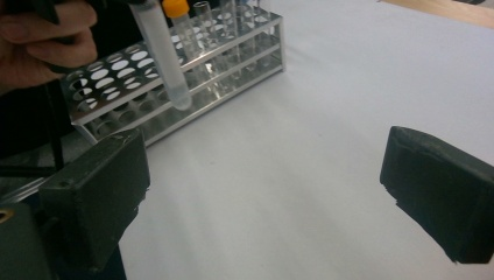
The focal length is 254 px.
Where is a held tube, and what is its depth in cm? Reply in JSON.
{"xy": [163, 55], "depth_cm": 14.3}
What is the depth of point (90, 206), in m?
0.06
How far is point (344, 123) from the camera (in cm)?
26.3
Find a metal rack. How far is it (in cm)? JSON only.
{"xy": [201, 60], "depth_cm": 26.2}
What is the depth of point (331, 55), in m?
0.35
